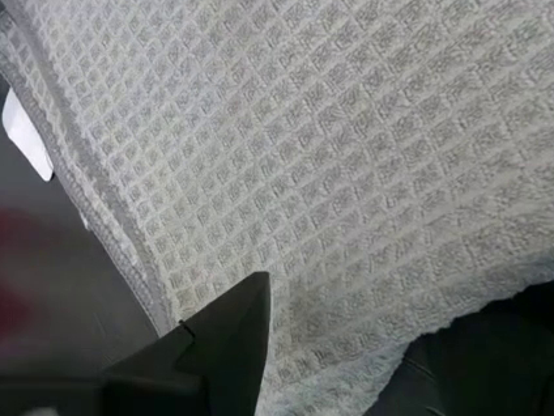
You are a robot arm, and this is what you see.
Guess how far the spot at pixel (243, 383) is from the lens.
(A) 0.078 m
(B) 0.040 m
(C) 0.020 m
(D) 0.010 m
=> (A)
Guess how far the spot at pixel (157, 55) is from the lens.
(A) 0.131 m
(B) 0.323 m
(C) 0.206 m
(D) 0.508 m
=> (A)
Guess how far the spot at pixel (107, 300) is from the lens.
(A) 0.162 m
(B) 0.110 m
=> (A)
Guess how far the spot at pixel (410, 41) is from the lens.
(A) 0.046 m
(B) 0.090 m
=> (B)
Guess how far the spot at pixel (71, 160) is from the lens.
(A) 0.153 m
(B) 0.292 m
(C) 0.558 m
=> (A)
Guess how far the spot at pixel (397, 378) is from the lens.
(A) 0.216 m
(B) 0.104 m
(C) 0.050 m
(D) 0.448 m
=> (B)
